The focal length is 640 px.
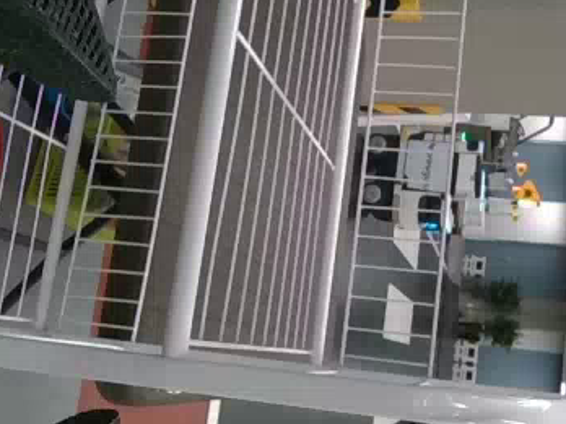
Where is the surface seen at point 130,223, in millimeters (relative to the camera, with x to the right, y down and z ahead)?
(-143, 12, 637)

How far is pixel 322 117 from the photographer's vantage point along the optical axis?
54.3 centimetres

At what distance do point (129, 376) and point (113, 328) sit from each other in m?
0.326

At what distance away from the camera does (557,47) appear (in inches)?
71.43

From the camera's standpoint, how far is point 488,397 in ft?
0.866

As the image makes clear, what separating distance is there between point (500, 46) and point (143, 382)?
180.3cm

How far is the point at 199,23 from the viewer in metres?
0.685

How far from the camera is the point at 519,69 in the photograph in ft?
6.486

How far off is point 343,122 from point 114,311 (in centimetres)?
27.8

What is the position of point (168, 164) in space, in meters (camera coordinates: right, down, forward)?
(-0.107, -0.044, 0.634)

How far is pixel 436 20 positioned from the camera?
178.4cm

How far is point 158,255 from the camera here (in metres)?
0.612

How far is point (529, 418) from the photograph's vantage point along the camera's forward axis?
0.270 metres

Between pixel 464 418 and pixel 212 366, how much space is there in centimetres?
11.6

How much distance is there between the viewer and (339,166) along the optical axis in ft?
1.858

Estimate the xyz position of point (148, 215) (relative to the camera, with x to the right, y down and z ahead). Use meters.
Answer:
(-0.125, 0.004, 0.630)
